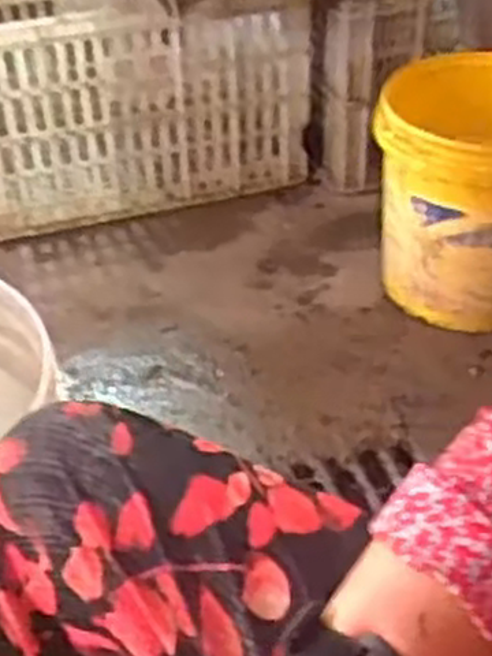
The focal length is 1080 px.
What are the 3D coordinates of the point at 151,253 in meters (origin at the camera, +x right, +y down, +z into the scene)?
(-0.136, -0.105, 1.568)

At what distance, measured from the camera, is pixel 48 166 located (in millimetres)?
1628

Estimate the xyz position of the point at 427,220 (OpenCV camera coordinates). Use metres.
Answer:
(0.220, -0.129, 1.316)

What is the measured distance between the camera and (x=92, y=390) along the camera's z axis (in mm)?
1325

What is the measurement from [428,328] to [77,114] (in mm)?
589

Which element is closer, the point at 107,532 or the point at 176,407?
the point at 107,532

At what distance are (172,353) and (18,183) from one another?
0.432m

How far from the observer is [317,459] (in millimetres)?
1219

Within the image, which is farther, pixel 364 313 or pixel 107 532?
pixel 364 313

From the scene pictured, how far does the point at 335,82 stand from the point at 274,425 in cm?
56.9

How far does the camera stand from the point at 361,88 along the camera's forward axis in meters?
1.583

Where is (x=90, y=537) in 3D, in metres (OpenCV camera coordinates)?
(-0.079, 0.106, 0.542)

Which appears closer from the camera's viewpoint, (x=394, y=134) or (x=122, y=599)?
(x=122, y=599)

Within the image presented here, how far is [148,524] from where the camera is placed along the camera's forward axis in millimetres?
530

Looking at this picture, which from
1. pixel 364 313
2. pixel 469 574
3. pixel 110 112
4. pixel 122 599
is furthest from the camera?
pixel 110 112

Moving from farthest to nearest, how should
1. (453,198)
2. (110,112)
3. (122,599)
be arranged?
1. (110,112)
2. (453,198)
3. (122,599)

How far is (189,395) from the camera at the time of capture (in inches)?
52.06

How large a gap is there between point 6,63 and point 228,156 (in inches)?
14.71

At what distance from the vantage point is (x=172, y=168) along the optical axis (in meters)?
1.688

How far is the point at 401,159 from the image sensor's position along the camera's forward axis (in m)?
1.307

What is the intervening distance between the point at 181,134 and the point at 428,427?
0.668 metres

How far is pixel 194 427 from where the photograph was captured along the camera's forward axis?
1273mm

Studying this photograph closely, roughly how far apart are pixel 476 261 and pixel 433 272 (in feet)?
0.184
